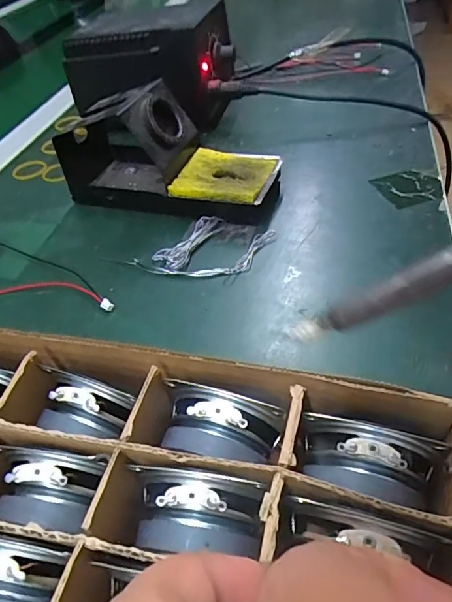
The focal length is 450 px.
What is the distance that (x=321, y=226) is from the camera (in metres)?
0.316

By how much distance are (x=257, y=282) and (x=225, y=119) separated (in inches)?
9.15

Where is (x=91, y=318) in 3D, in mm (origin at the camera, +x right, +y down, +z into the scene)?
(-83, 11, 278)

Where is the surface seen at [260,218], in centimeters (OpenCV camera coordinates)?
(2.5, -6.0, 32.9)

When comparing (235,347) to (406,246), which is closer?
(235,347)

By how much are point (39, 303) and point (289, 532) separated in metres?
0.215

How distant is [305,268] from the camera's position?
0.288m

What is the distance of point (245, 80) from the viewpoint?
53.6 cm

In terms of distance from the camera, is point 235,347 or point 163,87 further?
point 163,87

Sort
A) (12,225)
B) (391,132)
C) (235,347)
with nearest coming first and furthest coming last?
(235,347), (12,225), (391,132)

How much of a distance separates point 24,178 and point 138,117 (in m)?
0.161

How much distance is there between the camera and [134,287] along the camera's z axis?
11.43 inches

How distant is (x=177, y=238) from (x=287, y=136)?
0.594 ft

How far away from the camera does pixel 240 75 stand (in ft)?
1.743

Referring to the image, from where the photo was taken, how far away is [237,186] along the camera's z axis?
32.4 centimetres

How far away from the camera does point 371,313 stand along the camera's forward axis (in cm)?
25.9

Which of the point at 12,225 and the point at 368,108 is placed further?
the point at 368,108

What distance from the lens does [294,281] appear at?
282 mm

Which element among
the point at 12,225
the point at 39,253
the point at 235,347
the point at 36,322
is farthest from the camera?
the point at 12,225

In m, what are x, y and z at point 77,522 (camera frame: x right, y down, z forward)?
(-0.050, 0.074, 0.151)

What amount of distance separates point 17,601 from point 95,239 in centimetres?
24.3

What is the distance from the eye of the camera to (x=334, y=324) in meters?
0.254

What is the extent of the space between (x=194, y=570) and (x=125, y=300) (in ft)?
0.659
